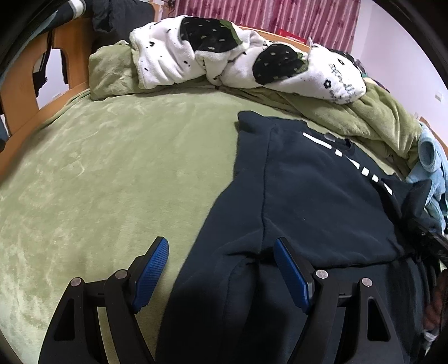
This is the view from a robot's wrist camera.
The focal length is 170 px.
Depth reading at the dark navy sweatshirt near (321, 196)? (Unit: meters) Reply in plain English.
Roughly 0.201 m.
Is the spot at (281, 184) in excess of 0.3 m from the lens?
No
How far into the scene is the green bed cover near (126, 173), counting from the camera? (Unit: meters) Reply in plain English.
It's roughly 0.195 m from the lens.
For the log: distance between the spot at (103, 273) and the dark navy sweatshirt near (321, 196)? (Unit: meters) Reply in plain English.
approx 0.263 m
